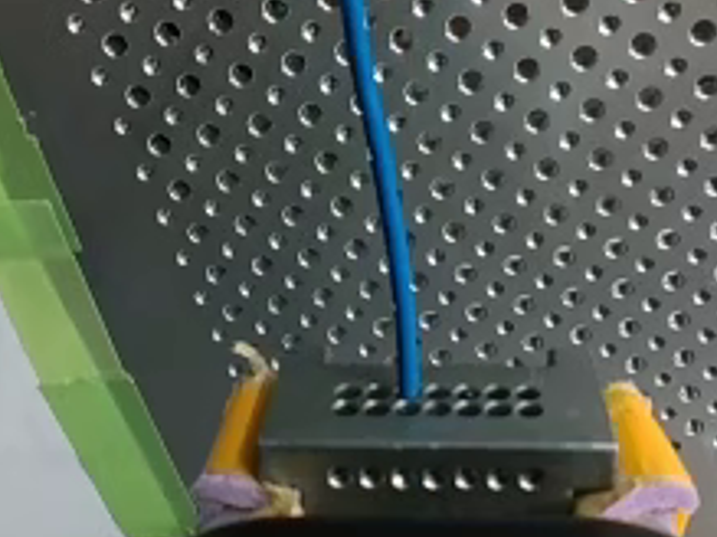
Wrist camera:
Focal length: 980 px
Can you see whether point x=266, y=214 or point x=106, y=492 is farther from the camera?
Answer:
point x=106, y=492
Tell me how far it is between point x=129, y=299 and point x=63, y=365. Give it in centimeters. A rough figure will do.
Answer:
5
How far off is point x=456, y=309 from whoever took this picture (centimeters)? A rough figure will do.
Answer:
40
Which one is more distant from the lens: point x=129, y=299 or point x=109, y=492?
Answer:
point x=109, y=492
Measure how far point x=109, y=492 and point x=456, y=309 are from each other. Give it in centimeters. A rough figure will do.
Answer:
20
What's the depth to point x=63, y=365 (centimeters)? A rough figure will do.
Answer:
44
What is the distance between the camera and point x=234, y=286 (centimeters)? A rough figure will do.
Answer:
41
